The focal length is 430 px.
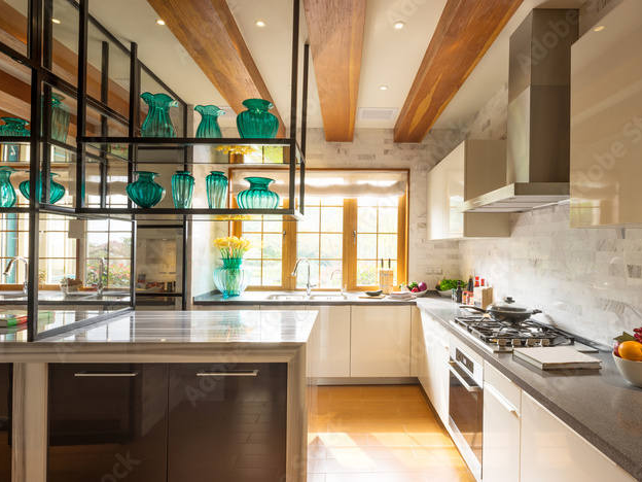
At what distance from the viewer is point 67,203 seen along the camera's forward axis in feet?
8.49

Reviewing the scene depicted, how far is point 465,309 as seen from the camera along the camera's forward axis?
333 cm

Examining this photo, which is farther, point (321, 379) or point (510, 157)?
point (321, 379)

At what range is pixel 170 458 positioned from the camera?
195 cm

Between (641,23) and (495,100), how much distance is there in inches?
86.0

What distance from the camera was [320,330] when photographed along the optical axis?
402 cm

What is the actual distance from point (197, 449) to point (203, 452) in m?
0.03

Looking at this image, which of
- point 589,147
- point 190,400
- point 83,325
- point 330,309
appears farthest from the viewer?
point 330,309

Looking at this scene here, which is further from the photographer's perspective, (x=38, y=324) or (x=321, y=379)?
(x=321, y=379)

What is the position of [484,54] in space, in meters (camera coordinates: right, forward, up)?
(0.99, 2.57, 1.13)

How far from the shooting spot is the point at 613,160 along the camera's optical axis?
1438mm

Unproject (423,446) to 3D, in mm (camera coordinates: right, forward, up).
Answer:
(705, 2916, -1403)

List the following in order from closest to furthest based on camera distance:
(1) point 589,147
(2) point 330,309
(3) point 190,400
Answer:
(1) point 589,147 → (3) point 190,400 → (2) point 330,309

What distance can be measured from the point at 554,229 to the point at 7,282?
5.37 metres

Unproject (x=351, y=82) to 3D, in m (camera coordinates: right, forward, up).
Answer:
(0.22, 3.01, 1.11)

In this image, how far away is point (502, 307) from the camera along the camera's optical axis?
2660mm

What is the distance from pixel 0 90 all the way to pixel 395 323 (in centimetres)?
359

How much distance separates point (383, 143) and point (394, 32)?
2037mm

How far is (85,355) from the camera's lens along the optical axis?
1.95 m

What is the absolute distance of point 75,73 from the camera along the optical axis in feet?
9.25

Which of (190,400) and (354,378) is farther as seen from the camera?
(354,378)

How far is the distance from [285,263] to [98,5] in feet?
9.47

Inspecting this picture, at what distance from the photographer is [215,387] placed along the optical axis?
1.95 meters
